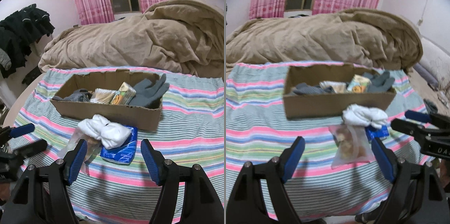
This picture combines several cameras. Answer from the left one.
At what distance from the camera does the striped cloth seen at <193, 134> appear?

17.3 cm, roughly.

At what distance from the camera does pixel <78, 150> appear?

9.3 cm, roughly.

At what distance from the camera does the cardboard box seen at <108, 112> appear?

19.7 cm, roughly.

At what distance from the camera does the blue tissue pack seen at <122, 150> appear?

17.8 cm, roughly.

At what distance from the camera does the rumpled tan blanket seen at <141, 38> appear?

30.0 cm, roughly.

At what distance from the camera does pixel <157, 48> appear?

29.5 cm, roughly.

